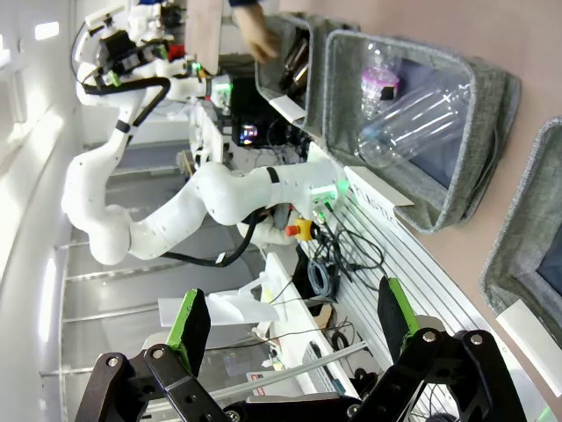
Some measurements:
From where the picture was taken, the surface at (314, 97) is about 584 mm away.
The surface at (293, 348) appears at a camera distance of 1155 mm.
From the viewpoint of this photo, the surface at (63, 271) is 2899 mm away.
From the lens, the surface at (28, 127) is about 2519 mm away.
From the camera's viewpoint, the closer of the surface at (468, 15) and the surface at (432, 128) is the surface at (468, 15).
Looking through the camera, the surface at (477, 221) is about 388 mm away.
